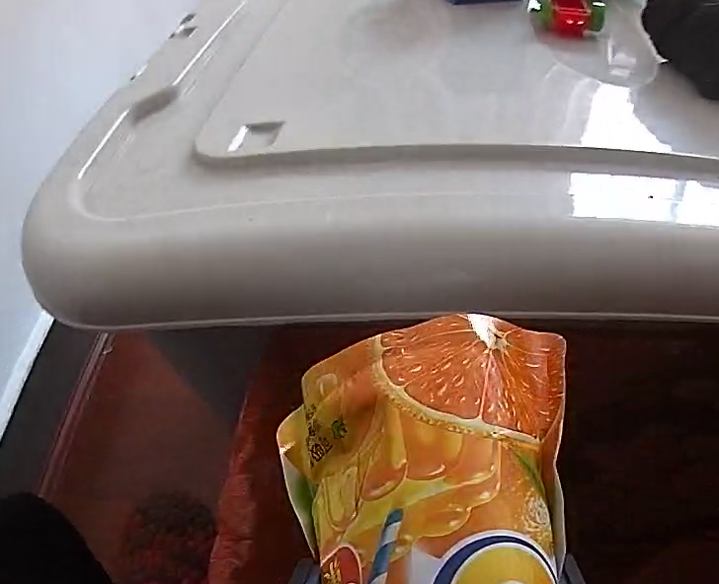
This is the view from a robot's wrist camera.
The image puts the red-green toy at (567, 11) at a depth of 32.9cm.
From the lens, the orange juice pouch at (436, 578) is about 9.0cm away.
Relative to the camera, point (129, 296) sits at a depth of 20.3cm.
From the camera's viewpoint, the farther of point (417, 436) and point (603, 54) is point (603, 54).
